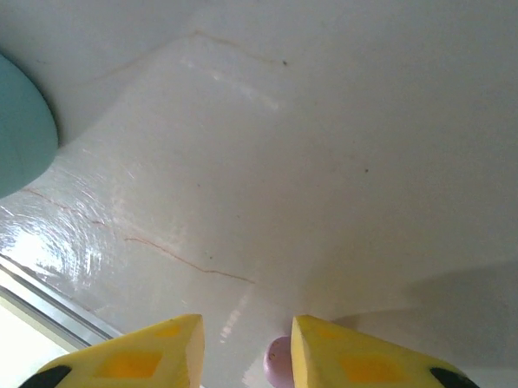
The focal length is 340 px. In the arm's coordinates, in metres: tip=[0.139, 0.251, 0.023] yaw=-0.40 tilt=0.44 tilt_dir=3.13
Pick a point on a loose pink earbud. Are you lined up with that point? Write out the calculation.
Loose pink earbud: pixel (278, 364)
Where the gripper would land: (262, 301)
Error right in the picture ≈ 0.009 m
Error up in the picture ≈ -0.011 m
Picture right, in the arm's axes = (cos(yaw), sin(yaw)) = (cos(-0.40), sin(-0.40)) = (0.921, -0.389)
Picture up, in the arm's axes = (-sin(yaw), cos(yaw)) = (0.389, 0.921)
Move = error right × picture right + error up × picture up = 0.009 × (0.921, -0.389) + (-0.011) × (0.389, 0.921) = (0.004, -0.014) m
Goal = tip + move = (0.139, 0.251) + (0.004, -0.014) = (0.143, 0.237) m
Length of the move = √(0.004² + (-0.014)²) = 0.015 m
Lined up (within 0.02 m)? 0.015 < 0.02, so yes
